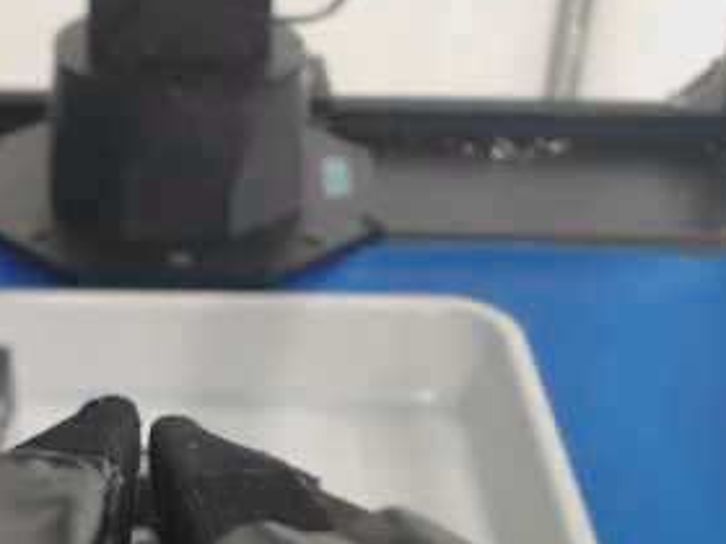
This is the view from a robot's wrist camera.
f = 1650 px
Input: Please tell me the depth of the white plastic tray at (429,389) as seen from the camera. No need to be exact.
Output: 68 centimetres
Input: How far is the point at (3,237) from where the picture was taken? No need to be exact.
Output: 75 centimetres
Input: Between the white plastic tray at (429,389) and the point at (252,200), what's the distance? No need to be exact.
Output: 13 centimetres
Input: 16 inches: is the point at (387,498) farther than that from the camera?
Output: Yes
